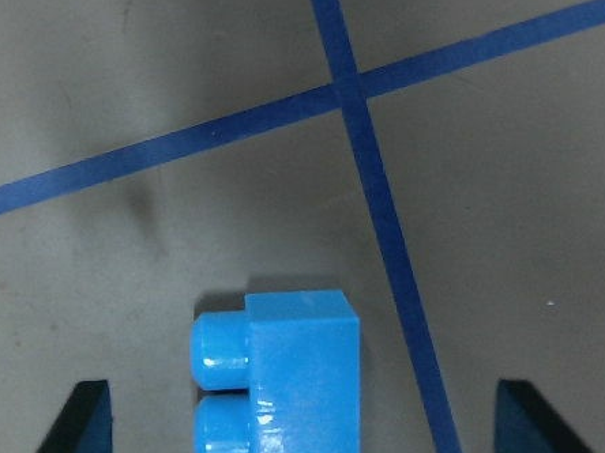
Input: How far is it from the fingertips to the block near (286, 353) in meters?
Output: about 0.053 m
